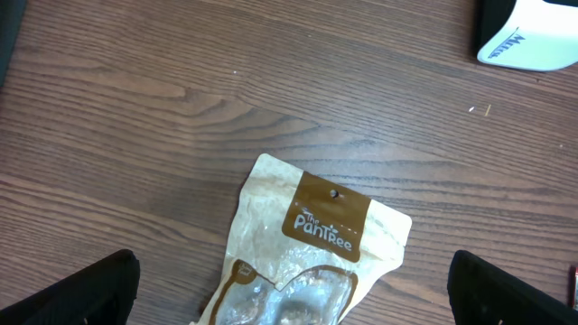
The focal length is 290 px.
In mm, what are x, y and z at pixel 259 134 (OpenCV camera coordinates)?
(-29, -28, 283)

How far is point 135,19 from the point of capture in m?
0.288

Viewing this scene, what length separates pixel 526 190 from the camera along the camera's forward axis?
0.287 metres

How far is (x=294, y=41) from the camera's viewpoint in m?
0.291

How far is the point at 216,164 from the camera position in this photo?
0.279 meters

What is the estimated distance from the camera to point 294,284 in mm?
251

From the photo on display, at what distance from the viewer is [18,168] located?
0.274 m

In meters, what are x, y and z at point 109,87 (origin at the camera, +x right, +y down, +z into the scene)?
(-0.175, -0.074, 0.282)

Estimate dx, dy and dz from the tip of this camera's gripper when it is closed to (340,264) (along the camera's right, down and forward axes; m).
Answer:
(0.043, 0.052, 0.152)

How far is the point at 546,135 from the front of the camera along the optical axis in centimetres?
29.2

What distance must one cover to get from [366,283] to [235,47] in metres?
0.255

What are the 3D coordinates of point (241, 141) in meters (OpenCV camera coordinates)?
(-0.047, -0.021, 0.282)

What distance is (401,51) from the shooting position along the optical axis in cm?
29.4

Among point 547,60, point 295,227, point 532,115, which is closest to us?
point 295,227

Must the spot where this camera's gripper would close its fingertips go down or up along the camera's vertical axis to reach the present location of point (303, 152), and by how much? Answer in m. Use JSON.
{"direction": "up", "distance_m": 0.045}

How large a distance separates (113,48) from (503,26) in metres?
0.356

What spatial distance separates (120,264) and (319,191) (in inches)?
7.99

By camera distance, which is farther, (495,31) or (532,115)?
(532,115)

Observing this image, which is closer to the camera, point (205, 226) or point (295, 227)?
point (295, 227)

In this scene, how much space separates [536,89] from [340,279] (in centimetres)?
27.6

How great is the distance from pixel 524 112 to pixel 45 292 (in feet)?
1.242

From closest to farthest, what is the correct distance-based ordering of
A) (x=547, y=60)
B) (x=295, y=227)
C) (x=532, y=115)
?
1. (x=295, y=227)
2. (x=547, y=60)
3. (x=532, y=115)

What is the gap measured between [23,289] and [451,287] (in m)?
0.352

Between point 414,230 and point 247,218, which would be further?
point 414,230

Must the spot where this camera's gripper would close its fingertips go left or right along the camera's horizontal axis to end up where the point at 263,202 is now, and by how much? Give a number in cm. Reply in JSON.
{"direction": "left", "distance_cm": 2.2}

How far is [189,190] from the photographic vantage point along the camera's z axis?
0.908 feet

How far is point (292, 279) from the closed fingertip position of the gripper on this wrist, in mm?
168
